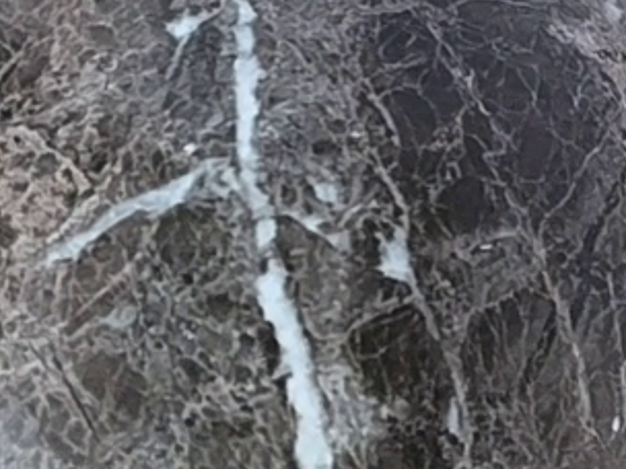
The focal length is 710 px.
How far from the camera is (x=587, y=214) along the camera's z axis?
0.15 meters

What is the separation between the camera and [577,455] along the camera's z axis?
4.78 inches

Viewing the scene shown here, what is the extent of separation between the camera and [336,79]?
6.07 inches

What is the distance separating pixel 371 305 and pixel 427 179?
33mm

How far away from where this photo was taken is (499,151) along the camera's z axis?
0.505 ft

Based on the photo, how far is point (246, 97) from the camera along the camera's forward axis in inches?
5.77

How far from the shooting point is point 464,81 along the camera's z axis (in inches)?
6.41

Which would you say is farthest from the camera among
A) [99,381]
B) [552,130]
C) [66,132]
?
[552,130]

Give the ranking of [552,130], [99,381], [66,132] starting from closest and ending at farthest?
[99,381] → [66,132] → [552,130]

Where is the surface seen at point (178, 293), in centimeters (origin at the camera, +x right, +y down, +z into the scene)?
(-2.4, 1.0, 12.2)

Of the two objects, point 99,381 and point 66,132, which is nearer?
point 99,381

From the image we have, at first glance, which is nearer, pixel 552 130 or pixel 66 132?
pixel 66 132

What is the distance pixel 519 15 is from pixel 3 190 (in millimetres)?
138

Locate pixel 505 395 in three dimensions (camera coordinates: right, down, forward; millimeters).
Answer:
(36, 30, 125)

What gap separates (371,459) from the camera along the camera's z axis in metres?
0.11

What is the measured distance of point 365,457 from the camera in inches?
4.49

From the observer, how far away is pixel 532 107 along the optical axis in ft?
0.54

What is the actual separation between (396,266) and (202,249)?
37mm

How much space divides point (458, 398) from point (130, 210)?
0.07 meters

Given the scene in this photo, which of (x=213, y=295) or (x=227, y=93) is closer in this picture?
(x=213, y=295)

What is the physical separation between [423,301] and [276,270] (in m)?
0.03

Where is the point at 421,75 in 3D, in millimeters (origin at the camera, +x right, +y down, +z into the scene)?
(25, -37, 161)

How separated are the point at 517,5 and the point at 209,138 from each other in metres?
0.10
